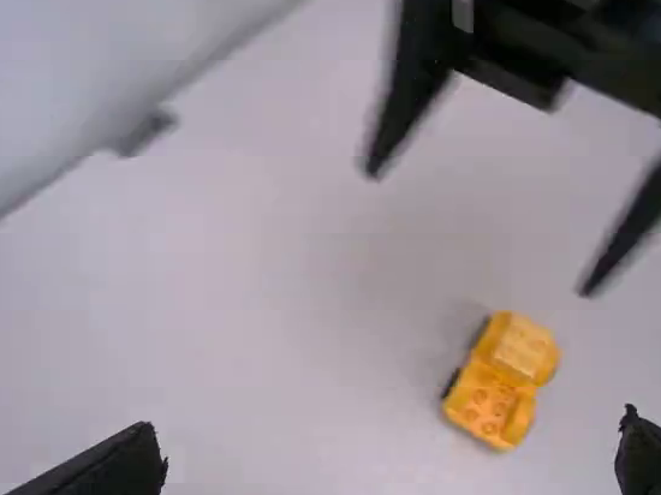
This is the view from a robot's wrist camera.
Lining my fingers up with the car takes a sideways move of 8 cm right.
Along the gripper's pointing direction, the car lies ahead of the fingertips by 20 cm.
